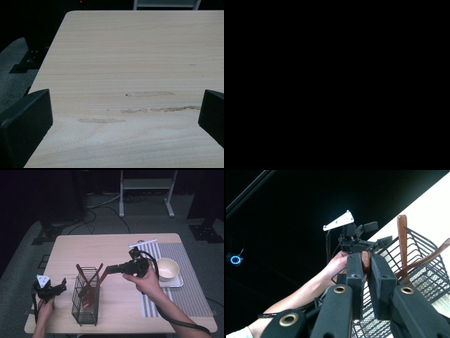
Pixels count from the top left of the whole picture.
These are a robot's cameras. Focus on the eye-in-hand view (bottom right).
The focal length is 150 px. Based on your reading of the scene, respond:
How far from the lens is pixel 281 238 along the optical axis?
1.08m

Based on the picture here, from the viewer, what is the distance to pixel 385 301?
0.07 m

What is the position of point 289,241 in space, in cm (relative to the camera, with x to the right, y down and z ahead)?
(-34.3, -8.8, 111.3)

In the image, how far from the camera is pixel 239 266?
108.4 centimetres

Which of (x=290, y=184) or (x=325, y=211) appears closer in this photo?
(x=290, y=184)

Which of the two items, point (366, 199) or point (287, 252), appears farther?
point (287, 252)

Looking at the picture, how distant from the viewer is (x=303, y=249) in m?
1.17

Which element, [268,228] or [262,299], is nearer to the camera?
[268,228]

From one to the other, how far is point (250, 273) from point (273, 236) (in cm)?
32.8

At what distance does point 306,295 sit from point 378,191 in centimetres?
88.0

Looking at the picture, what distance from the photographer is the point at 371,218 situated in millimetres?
1115

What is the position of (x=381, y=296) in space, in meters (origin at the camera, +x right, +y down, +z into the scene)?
(0.022, 0.021, 0.074)

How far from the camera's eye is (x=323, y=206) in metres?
1.01

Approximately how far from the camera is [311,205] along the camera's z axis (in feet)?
3.23

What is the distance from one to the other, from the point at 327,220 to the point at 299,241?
261 mm

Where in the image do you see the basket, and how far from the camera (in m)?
[425,275], 0.315 m

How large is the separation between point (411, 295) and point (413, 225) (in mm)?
435

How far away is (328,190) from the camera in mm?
953
